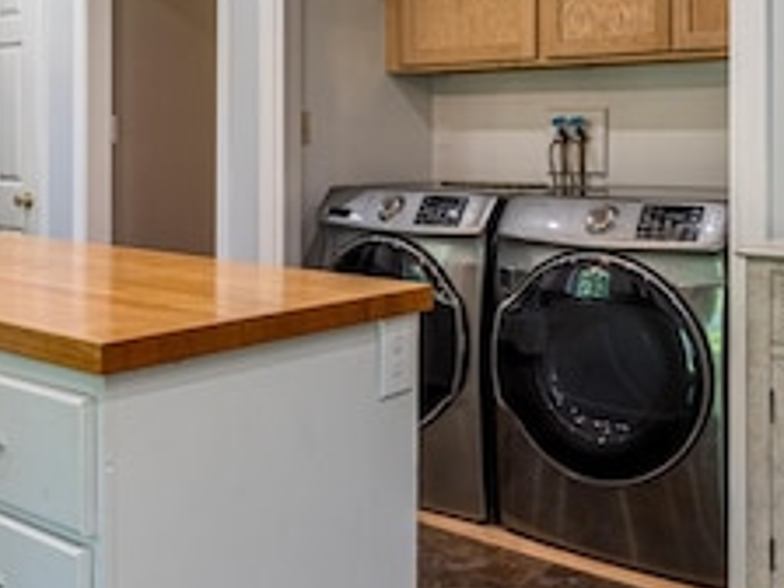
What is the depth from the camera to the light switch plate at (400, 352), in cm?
174.7
